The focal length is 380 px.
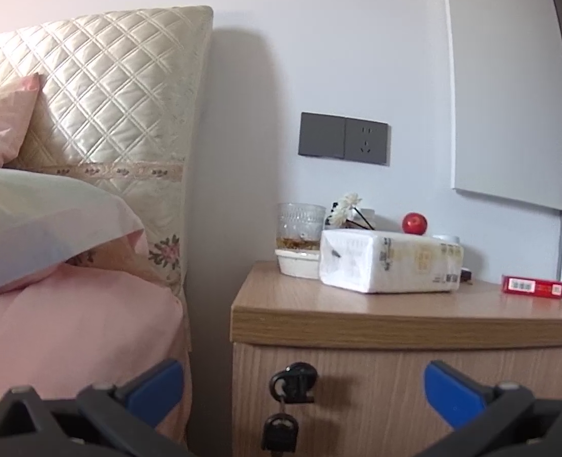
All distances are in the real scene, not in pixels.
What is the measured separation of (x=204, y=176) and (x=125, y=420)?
0.628m

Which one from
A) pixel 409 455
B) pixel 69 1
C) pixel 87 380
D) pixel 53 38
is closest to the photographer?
pixel 87 380

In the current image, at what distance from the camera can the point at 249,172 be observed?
682mm

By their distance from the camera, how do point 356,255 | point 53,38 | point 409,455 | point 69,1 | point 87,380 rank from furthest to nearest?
point 69,1 > point 53,38 > point 356,255 > point 409,455 > point 87,380

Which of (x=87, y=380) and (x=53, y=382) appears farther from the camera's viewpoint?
(x=87, y=380)

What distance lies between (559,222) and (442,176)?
0.338 m

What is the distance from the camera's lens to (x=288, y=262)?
1.468ft

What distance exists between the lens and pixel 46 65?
1.765 ft

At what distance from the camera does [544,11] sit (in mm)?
683

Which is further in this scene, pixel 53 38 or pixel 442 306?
pixel 53 38

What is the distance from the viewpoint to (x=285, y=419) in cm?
22.6

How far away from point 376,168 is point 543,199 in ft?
1.293

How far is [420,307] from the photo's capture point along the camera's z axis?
0.273 meters

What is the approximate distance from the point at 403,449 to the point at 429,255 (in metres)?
0.187

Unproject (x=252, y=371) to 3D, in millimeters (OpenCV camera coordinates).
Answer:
(-20, 96, 242)

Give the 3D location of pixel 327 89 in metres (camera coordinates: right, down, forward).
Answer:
(0.085, -0.271, 0.691)

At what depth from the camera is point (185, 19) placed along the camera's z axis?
1.921ft

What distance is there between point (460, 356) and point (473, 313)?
0.035 meters

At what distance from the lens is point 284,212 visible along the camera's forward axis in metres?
0.559

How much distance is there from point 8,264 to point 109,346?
115mm

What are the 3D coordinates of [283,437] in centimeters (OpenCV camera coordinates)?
(0.0, 13.9, 22.6)

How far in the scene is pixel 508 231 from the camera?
2.305ft

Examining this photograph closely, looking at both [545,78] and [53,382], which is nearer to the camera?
[53,382]
